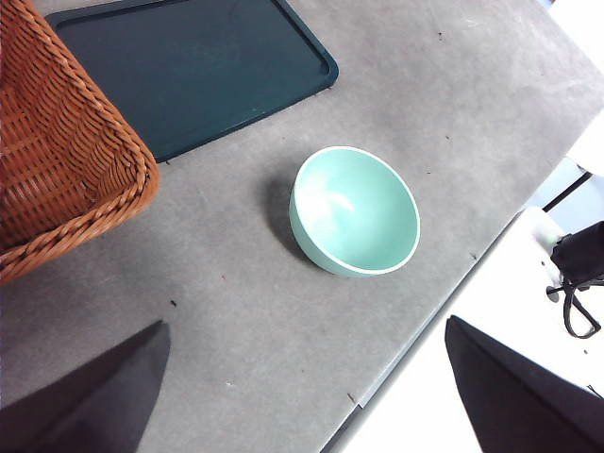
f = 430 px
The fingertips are 0.214 metres off the work surface.
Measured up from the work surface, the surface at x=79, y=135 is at 0.036 metres.
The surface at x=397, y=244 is 0.037 metres above the work surface.
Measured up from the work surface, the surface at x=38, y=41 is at 0.060 metres.
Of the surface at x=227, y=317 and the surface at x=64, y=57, the surface at x=227, y=317 is lower.
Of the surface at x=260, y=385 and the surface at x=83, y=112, the surface at x=260, y=385 is lower.
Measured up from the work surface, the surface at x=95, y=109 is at 0.062 metres.
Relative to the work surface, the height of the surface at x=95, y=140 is 0.045 metres.
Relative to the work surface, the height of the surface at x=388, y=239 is 0.027 metres.
